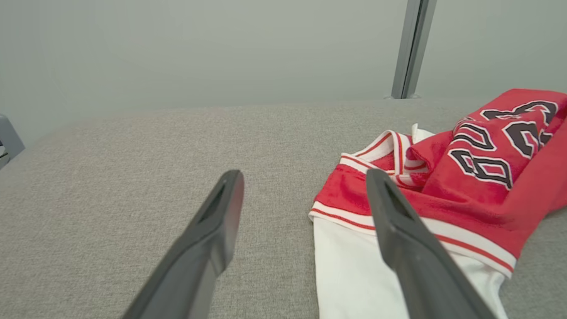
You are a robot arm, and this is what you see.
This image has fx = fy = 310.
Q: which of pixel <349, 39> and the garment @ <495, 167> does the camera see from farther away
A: Pixel <349, 39>
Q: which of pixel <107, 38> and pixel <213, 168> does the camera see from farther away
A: Pixel <107, 38>
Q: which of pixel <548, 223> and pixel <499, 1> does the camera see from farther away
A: Pixel <499, 1>
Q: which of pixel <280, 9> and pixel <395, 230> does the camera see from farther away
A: Pixel <280, 9>
